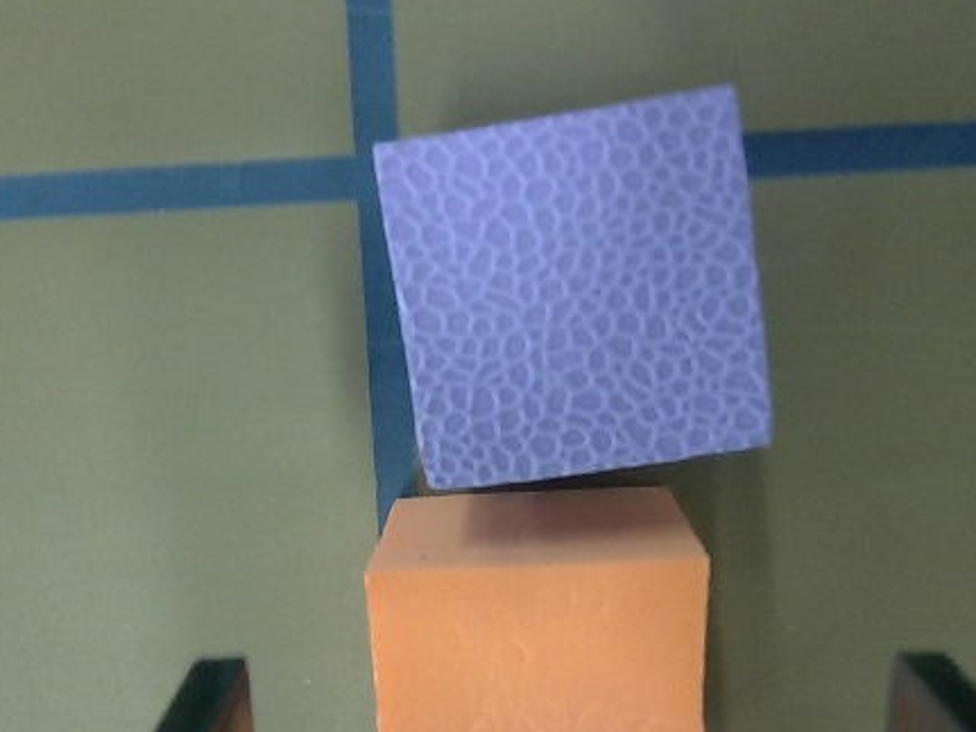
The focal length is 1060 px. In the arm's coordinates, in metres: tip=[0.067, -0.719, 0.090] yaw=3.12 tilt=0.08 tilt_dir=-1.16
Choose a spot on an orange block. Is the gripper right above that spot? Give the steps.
Orange block: pixel (535, 619)
Spot straight below the gripper: (565, 620)
Error right in the picture ≈ -0.006 m
Error up in the picture ≈ 0.000 m
Picture right, in the arm's axes = (cos(yaw), sin(yaw)) = (cos(3.12), sin(3.12)) = (-1.000, 0.022)
Picture up, in the arm's axes = (-sin(yaw), cos(yaw)) = (-0.022, -1.000)
Move = error right · picture right + error up · picture up = -0.006 · (-1.000, 0.022) + 0.000 · (-0.022, -1.000) = (0.006, 0.000) m
Target = tip + move = (0.067, -0.719) + (0.006, 0.000) = (0.073, -0.719) m
Distance to move = √(0.006² + 0.000²) = 0.006 m
Lined up (within 0.02 m)? 0.006 < 0.02, so yes
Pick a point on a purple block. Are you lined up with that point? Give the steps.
Purple block: pixel (571, 250)
Spot straight below the gripper: (565, 620)
Error right in the picture ≈ 0.001 m
Error up in the picture ≈ 0.064 m
Picture right, in the arm's axes = (cos(yaw), sin(yaw)) = (cos(3.12), sin(3.12)) = (-1.000, 0.022)
Picture up, in the arm's axes = (-sin(yaw), cos(yaw)) = (-0.022, -1.000)
Move = error right · picture right + error up · picture up = 0.001 · (-1.000, 0.022) + 0.064 · (-0.022, -1.000) = (-0.002, -0.064) m
Target = tip + move = (0.067, -0.719) + (-0.002, -0.064) = (0.065, -0.783) m
Distance to move = √((-0.002)² + (-0.064)²) = 0.064 m
Lined up (within 0.02 m)? 0.064 ≥ 0.02, so no
